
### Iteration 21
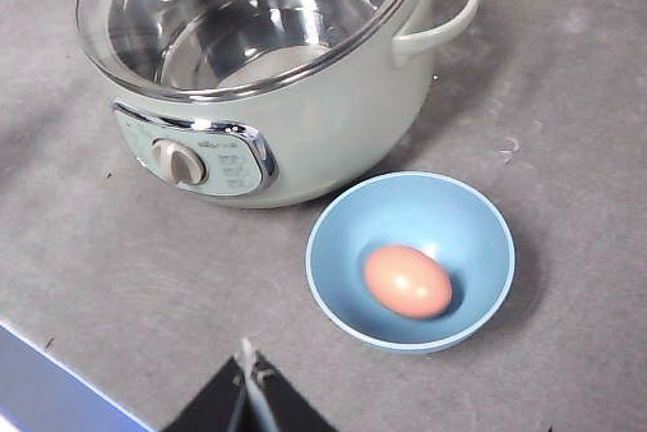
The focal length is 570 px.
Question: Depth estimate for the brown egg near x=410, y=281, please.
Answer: 14.1in


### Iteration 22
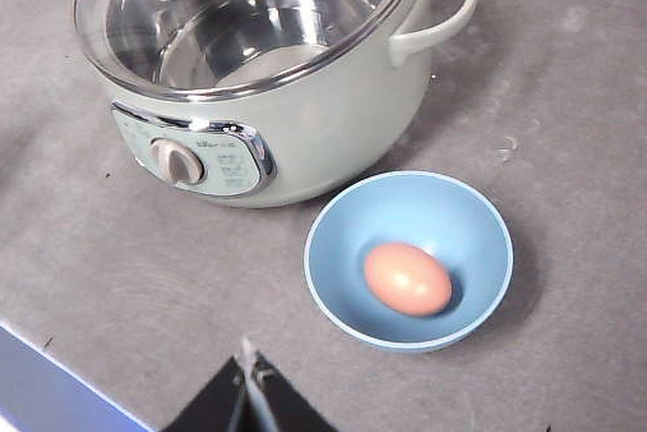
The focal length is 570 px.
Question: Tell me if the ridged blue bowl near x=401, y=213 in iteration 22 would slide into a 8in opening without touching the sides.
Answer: yes

